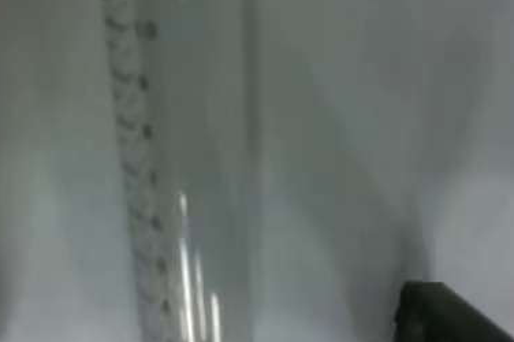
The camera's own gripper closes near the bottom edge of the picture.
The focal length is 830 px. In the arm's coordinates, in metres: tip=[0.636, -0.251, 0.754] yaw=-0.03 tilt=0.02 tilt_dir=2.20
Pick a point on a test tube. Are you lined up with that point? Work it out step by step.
Test tube: at (167, 144)
Where the gripper would land: (178, 302)
Error right in the picture ~ -0.002 m
Error up in the picture ~ 0.026 m
Picture right, in the arm's axes = (cos(yaw), sin(yaw)) = (cos(-0.03), sin(-0.03)) = (1.000, -0.030)
Picture up, in the arm's axes = (-sin(yaw), cos(yaw)) = (0.030, 1.000)
Move = error right * picture right + error up * picture up = -0.002 * (1.000, -0.030) + 0.026 * (0.030, 1.000) = (-0.001, 0.026) m
Target = tip + move = (0.636, -0.251) + (-0.001, 0.026) = (0.635, -0.225) m
Length of the move = sqrt((-0.001)**2 + 0.026**2) = 0.026 m
Lined up (within 0.02 m)? 0.026 >= 0.02, so no
